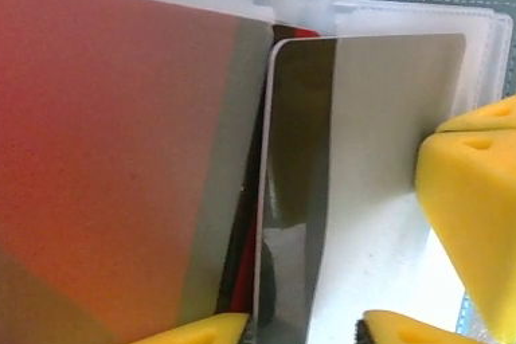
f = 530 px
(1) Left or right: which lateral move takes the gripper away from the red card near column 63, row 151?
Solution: Right
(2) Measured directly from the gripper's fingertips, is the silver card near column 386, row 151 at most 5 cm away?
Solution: Yes
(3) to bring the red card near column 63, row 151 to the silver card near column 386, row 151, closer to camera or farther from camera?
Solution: Farther
